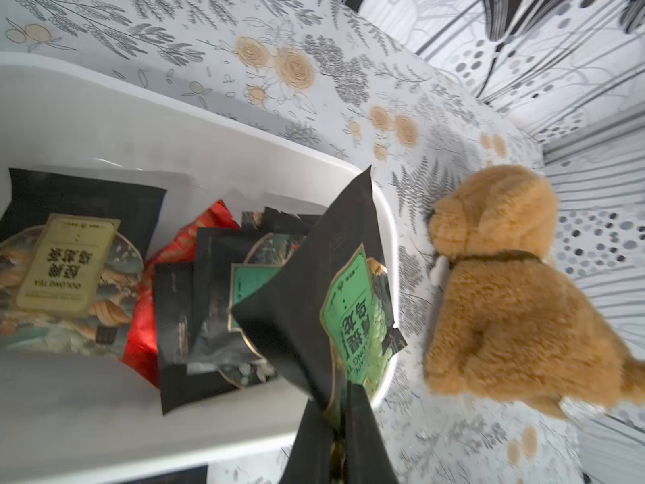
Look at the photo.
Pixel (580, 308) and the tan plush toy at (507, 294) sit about 5.1 cm from each other.
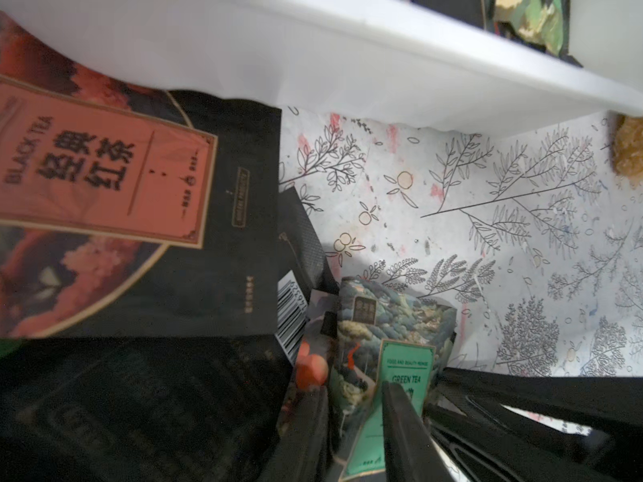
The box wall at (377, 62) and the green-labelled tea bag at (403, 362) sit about 9.9 cm from each other.
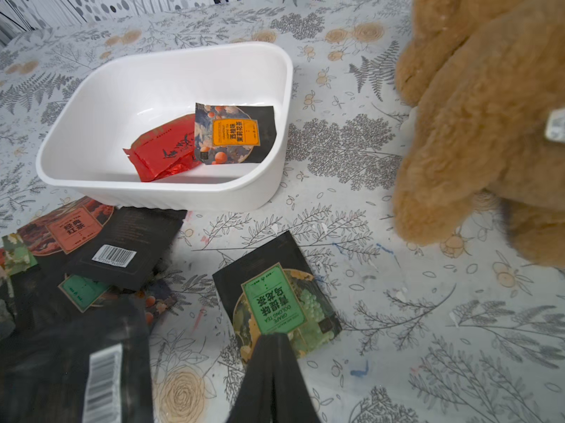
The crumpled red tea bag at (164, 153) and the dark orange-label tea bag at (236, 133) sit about 7.7 cm from each other.
